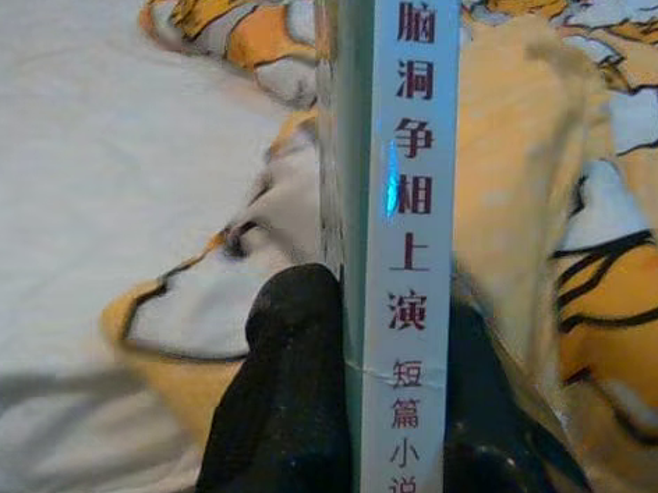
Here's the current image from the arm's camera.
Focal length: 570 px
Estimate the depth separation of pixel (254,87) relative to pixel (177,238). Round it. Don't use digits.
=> Twenty-one centimetres
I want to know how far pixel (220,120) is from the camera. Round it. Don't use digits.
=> Fifty-nine centimetres
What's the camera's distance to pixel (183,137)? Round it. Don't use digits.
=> Fifty-seven centimetres
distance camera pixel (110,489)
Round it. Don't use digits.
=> Thirty-six centimetres
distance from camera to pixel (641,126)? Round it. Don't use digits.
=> Fifty centimetres
